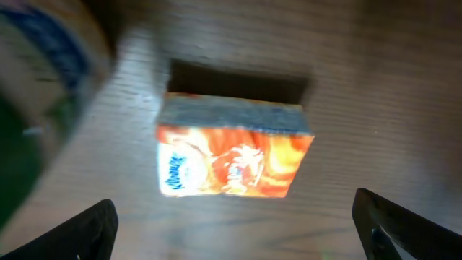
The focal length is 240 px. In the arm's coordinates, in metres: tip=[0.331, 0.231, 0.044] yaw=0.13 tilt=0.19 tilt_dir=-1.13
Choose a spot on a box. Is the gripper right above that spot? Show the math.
Box: at (234, 155)
Spot straight below the gripper: (225, 171)
Error right in the image: about 0.004 m
Error up in the image: about 0.010 m
Image right, in the arm's axes = (cos(yaw), sin(yaw)) = (cos(0.13), sin(0.13)) = (0.992, 0.130)
Image up, in the arm's axes = (-sin(yaw), cos(yaw)) = (-0.130, 0.992)
Move = error right * image right + error up * image up = 0.004 * (0.992, 0.130) + 0.010 * (-0.130, 0.992) = (0.003, 0.010) m
Goal = tip + move = (0.331, 0.231) + (0.003, 0.010) = (0.334, 0.241) m
Distance to move = sqrt(0.003^2 + 0.010^2) = 0.010 m
Lined up (within 0.02 m)? 0.010 < 0.02, so yes
